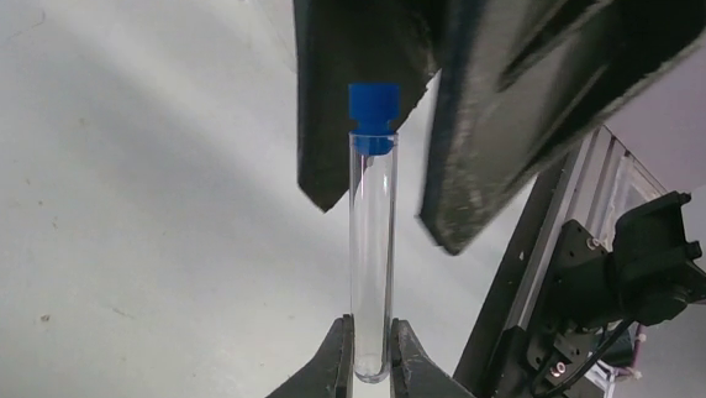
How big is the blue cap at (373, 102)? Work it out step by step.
Real span: about 1.3 cm
Opposite edges: (373, 83), (373, 135)
Span in the image = 135 - 83 = 52 px
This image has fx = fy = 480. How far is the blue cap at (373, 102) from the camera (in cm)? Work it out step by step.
Distance from the camera = focal length * real span / span in the image = 480 * 1.3 / 52 = 12.0 cm
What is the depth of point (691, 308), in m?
0.617
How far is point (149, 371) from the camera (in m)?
0.284
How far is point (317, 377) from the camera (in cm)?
9.6
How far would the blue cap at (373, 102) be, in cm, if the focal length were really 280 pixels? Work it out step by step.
Distance from the camera = focal length * real span / span in the image = 280 * 1.3 / 52 = 7.0 cm
